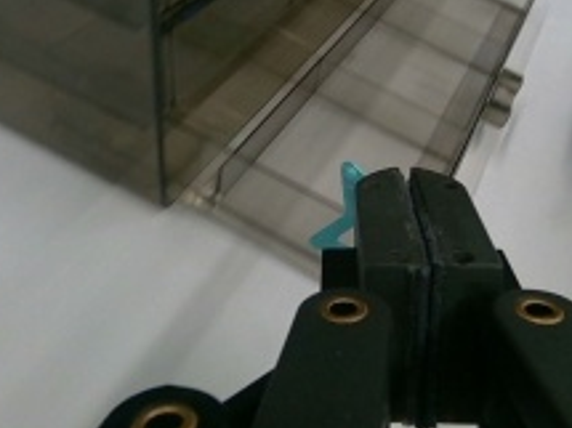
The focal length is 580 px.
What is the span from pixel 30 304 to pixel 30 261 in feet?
0.046

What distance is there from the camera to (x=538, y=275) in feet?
0.655

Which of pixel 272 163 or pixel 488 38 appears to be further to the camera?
pixel 488 38

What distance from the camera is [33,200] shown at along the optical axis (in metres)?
0.193

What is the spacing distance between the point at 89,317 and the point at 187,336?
28 mm

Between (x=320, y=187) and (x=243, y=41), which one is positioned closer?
(x=243, y=41)

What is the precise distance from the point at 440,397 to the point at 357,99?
182 millimetres

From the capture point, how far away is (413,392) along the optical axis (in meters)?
0.076

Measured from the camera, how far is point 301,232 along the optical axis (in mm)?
187

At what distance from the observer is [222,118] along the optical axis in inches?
8.90

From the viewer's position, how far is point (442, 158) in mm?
229

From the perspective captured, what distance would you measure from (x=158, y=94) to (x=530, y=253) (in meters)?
0.141

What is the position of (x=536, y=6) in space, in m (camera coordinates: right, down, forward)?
(0.146, -0.121, 0.316)

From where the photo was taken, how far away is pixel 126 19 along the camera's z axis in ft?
0.468

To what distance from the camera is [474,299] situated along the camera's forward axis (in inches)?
2.88

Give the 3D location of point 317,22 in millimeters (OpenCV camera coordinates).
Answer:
(16, -92, 272)

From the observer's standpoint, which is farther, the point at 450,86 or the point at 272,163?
the point at 450,86

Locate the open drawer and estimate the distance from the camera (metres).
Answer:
[395,86], 0.253 metres
